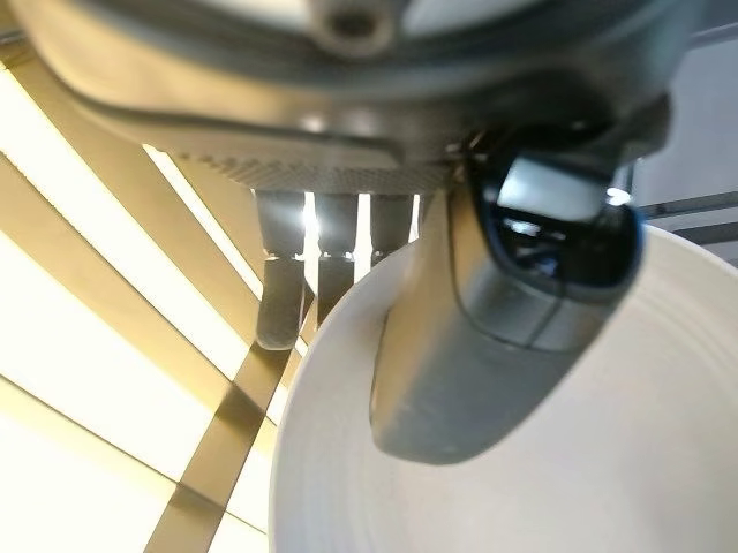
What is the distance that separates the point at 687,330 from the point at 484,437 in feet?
0.258

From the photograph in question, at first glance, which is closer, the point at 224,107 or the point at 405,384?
the point at 224,107

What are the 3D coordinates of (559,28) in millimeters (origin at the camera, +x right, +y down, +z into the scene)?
(17, -26, 35)

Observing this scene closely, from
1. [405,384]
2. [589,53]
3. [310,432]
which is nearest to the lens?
[589,53]

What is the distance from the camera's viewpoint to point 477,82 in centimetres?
3.8

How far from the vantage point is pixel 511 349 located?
50 millimetres

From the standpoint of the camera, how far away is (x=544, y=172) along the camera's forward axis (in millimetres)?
45

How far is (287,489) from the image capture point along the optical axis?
8.4 centimetres

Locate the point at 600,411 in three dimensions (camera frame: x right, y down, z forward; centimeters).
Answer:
(7.2, 4.0, 11.8)

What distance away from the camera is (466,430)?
2.63 inches

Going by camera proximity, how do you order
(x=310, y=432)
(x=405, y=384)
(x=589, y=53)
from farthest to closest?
(x=310, y=432)
(x=405, y=384)
(x=589, y=53)

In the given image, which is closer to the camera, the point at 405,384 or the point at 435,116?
the point at 435,116

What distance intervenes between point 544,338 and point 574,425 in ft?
0.299

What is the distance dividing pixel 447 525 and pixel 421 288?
0.302 feet

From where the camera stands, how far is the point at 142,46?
3.7 centimetres

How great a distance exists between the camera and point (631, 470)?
0.114 meters

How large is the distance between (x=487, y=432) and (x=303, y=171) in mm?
58

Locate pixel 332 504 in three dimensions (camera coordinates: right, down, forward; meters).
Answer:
(-0.014, 0.057, 0.094)

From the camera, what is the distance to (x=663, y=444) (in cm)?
11.2

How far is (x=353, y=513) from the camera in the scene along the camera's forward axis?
0.326 feet

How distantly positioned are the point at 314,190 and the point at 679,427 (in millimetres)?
131

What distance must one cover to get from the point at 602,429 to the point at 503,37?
12.5cm
